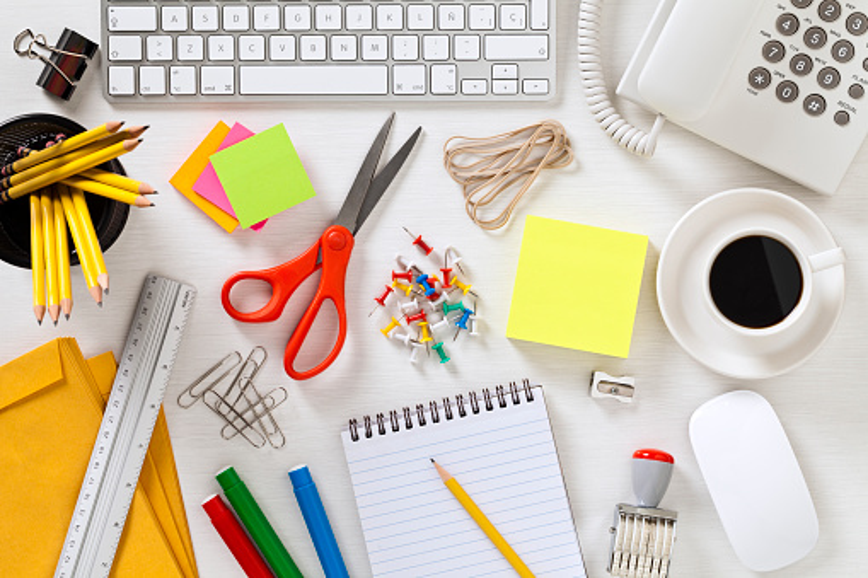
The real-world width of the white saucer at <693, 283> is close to 11 cm.
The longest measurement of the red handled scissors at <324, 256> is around 17 cm.
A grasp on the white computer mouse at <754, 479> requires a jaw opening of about 6 cm.
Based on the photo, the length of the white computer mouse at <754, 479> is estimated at 11 cm.
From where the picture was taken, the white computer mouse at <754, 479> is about 73 cm away.
